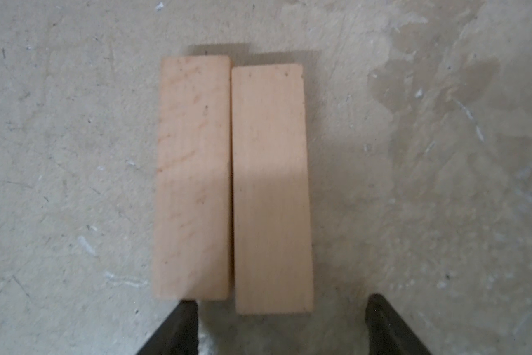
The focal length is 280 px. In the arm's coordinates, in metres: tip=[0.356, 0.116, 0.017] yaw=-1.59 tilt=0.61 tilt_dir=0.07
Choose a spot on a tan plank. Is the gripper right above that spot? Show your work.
Tan plank: at (274, 275)
Going straight down, the gripper lands at: (277, 313)
Offset right in the picture ~ 0.000 m
Offset up in the picture ~ 0.013 m
Picture right, in the arm's axes = (cos(yaw), sin(yaw)) = (cos(-1.59), sin(-1.59)) = (-0.019, -1.000)
Picture up, in the arm's axes = (-sin(yaw), cos(yaw)) = (1.000, -0.019)
Move = offset right * picture right + offset up * picture up = 0.000 * (-0.019, -1.000) + 0.013 * (1.000, -0.019) = (0.013, 0.000) m
Goal = tip + move = (0.356, 0.116) + (0.013, 0.000) = (0.369, 0.116) m
Length of the move = sqrt(0.013**2 + 0.000**2) = 0.013 m
Lined up (within 0.02 m)? 0.013 < 0.02, so yes
